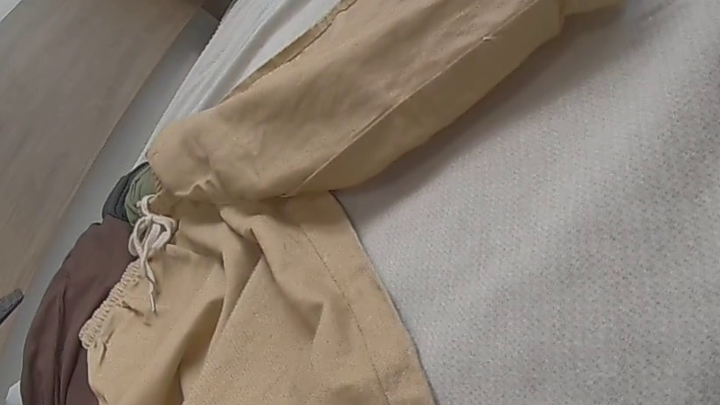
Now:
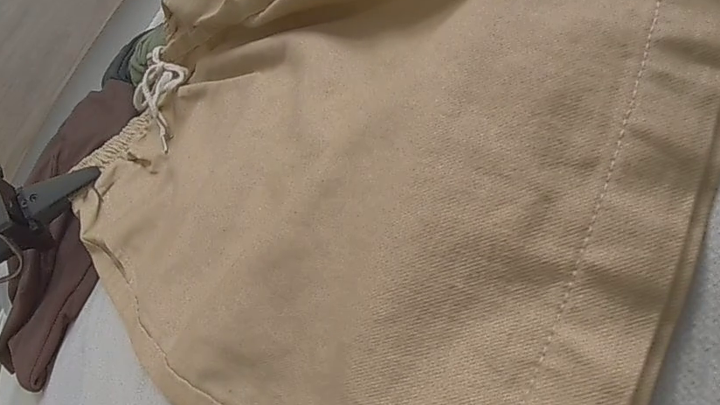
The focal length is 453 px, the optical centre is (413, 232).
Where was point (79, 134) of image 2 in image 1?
[82, 273]
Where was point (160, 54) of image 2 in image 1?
[149, 205]
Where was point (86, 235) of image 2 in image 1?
[93, 382]
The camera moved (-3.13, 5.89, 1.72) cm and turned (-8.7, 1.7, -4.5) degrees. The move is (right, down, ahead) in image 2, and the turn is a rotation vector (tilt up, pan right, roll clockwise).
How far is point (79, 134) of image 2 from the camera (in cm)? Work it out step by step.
Same point in image 1: (82, 273)
Lens distortion: too large to triangulate
Estimated depth ≈ 45.1 cm
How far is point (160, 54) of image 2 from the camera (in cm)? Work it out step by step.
Same point in image 1: (149, 205)
Lens distortion: too large to triangulate
Estimated depth ≈ 37.6 cm
